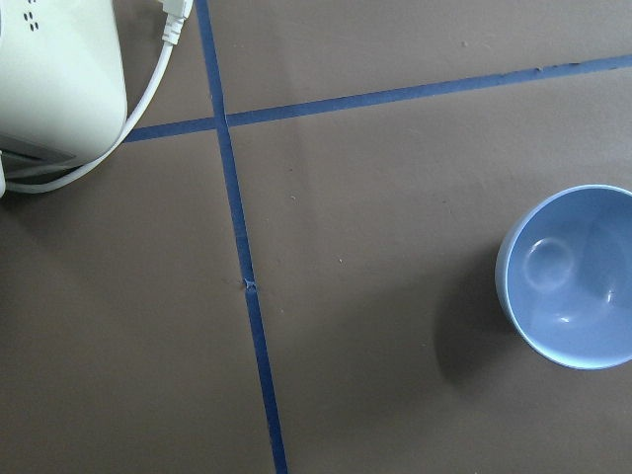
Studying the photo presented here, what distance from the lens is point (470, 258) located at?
37.6cm

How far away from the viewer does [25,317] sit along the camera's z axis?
14.13 inches

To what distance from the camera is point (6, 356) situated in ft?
1.177

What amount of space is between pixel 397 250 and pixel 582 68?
21.3 centimetres

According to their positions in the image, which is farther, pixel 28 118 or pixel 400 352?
pixel 400 352

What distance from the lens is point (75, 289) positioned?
0.360 metres

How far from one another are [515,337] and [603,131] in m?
0.185

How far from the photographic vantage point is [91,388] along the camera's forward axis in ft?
1.190

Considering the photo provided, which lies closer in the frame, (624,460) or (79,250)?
(79,250)

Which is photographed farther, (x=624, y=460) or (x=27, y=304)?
(x=624, y=460)

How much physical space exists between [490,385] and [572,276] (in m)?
0.110

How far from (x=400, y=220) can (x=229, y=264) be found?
14.2 cm

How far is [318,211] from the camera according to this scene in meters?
0.368

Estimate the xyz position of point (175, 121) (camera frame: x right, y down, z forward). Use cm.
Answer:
(-11.1, -9.2, 36.1)

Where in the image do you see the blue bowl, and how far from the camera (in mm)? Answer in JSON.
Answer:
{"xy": [573, 276], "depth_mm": 368}

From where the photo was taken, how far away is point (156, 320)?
0.364 metres

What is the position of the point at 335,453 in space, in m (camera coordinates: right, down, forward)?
(0.015, 0.175, 0.374)

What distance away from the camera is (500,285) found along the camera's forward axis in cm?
33.1
